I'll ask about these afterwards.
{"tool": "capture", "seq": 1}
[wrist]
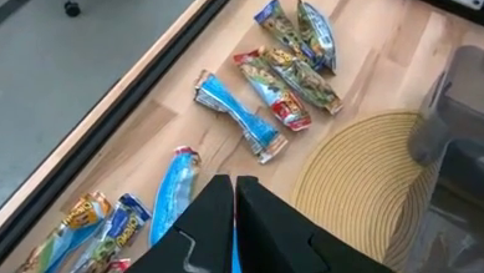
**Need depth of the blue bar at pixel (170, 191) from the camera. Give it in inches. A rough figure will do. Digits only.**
16

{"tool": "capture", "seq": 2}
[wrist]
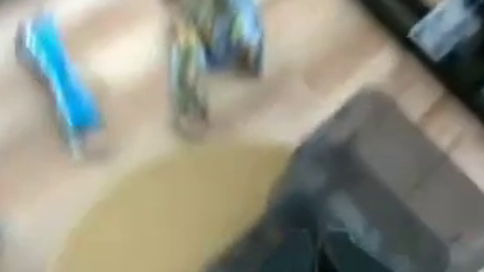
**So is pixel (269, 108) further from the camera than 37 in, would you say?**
No

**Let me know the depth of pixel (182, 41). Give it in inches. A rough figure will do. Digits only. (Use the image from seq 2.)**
21

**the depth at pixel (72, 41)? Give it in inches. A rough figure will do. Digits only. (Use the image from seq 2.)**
21

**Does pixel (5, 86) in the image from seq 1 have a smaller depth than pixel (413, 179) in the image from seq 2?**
No

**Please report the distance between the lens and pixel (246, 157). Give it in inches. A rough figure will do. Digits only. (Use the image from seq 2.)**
21

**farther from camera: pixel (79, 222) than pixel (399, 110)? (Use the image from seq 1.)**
No

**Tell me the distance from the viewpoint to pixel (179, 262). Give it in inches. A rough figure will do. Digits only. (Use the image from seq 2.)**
18

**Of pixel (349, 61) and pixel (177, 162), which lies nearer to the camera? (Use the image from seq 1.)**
pixel (177, 162)

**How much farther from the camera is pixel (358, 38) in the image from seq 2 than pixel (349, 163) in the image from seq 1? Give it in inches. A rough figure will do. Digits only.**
6

